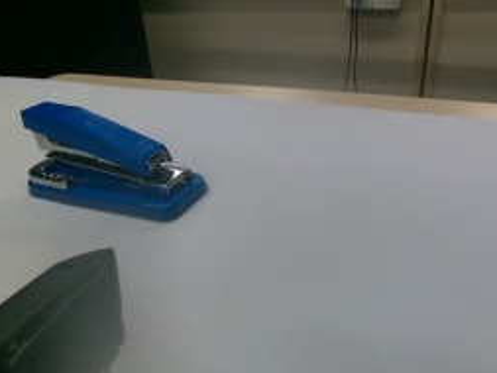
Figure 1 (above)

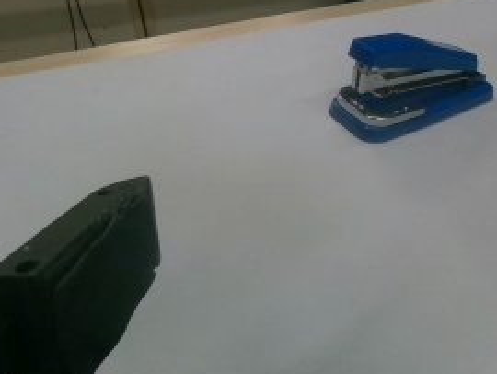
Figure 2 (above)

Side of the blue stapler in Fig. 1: left.
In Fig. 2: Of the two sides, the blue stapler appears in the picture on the right.
